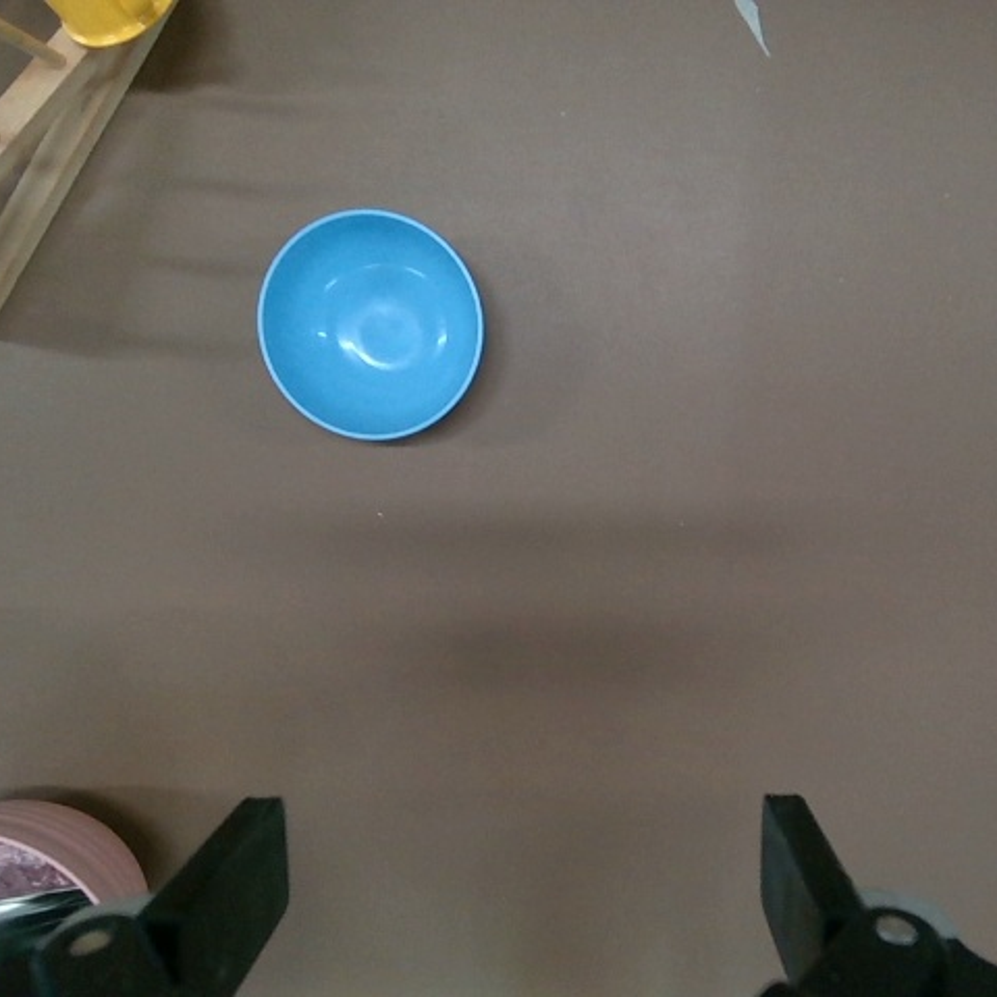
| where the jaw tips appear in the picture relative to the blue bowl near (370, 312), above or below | below |
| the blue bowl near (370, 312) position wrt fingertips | left: 12 centimeters, then up: 16 centimeters, then forward: 37 centimeters |
